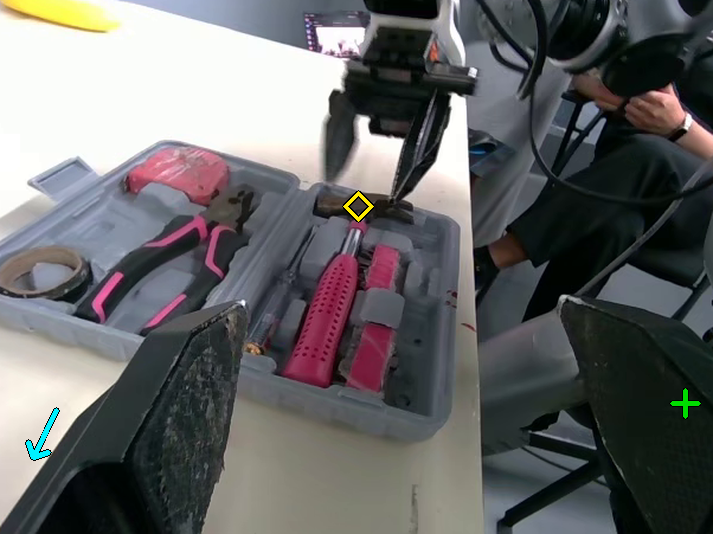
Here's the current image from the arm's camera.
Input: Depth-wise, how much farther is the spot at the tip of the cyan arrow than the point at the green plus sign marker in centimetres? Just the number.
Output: 11.4
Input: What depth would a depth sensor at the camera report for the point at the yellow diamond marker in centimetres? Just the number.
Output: 33.9
